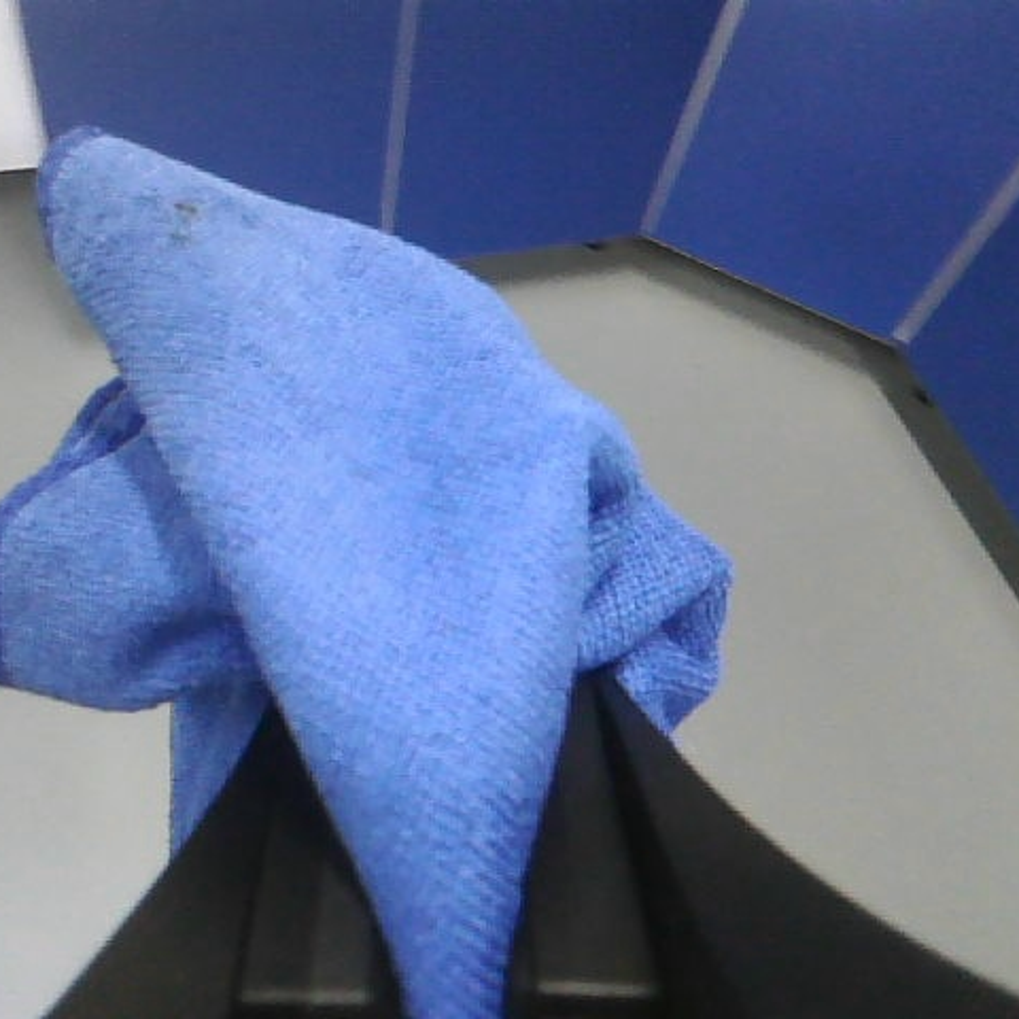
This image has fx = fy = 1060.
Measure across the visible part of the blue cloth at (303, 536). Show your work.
Real span ≈ 6.7 cm
Edges: (172, 740), (472, 277)
Span in the image = √((472 - 172)² + (740 - 277)²) = 552 px
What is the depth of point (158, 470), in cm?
12.4
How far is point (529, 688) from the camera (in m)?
0.09
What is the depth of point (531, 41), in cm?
121.6
